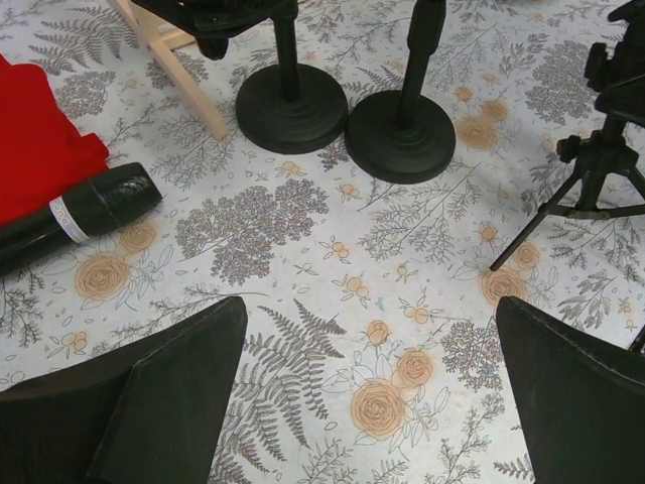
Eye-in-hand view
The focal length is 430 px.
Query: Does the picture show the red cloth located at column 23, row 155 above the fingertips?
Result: yes
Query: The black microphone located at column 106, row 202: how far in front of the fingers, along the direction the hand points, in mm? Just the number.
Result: 151
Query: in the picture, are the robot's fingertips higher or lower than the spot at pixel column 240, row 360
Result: higher
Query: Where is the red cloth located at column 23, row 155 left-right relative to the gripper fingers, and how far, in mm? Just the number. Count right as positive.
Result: -278
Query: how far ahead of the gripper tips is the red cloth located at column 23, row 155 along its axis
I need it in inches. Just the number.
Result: 7.4
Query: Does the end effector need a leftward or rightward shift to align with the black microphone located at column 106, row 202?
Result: left
